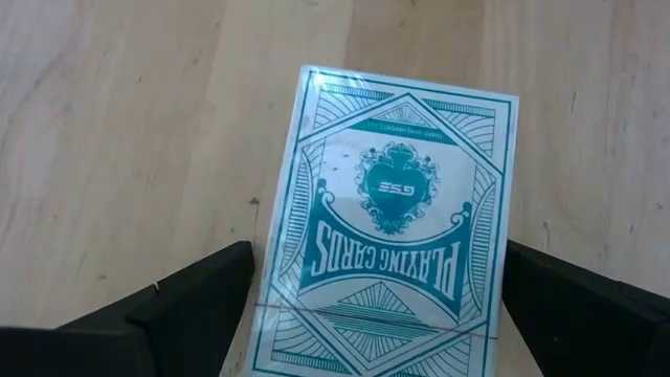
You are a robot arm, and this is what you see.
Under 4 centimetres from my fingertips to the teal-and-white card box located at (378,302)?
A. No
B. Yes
B
